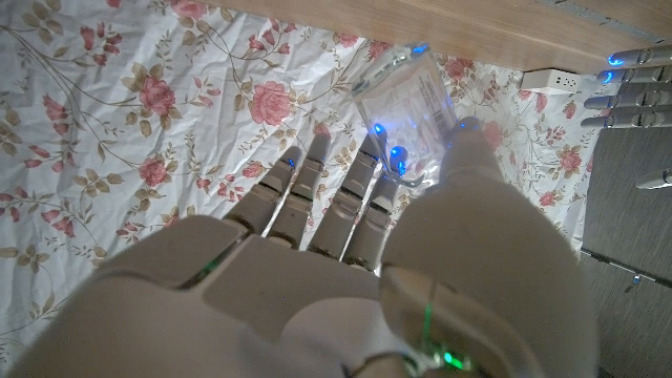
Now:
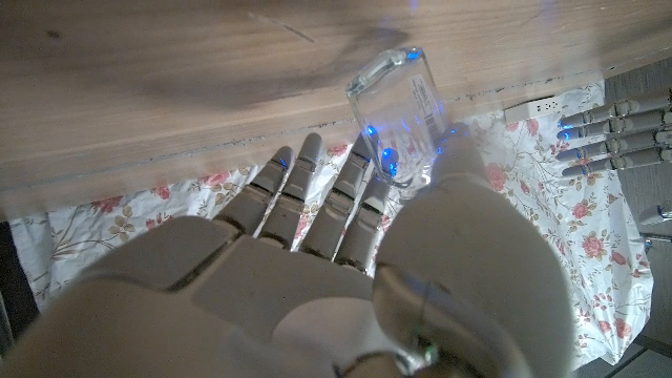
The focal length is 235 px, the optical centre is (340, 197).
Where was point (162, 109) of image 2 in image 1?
out of view
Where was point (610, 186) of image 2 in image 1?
[580, 185]
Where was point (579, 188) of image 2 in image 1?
[554, 178]
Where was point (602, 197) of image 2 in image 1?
[569, 193]
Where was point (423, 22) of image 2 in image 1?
out of view
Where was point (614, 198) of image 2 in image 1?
[578, 198]
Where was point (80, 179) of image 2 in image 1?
out of view
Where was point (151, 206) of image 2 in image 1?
[91, 8]
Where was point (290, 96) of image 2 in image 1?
out of view
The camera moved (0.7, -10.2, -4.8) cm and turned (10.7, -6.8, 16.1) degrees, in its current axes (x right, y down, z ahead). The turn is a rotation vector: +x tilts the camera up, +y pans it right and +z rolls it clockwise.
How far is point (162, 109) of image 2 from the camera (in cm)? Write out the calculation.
Same point in image 1: out of view, so can't triangulate
Depth ≈ 15.1 cm
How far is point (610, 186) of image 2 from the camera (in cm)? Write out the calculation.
Same point in image 1: (580, 185)
Lens distortion: small
Without the rotation = (580, 185) rotated by (-10.7, 6.8, -16.1) degrees = (630, 151)
Disparity in y = 151 − 186 = -35 px
Pixels from centre = 151 − 197 = -46 px
Depth = (focal length × move down − pixels from centre × move ahead) / disparity = (235 × (-10.2) − (-46) × (-4.8)) / (-35) = (-2397 − 220.8) / (-35) = -2617.8 / (-35) = 74.8 cm
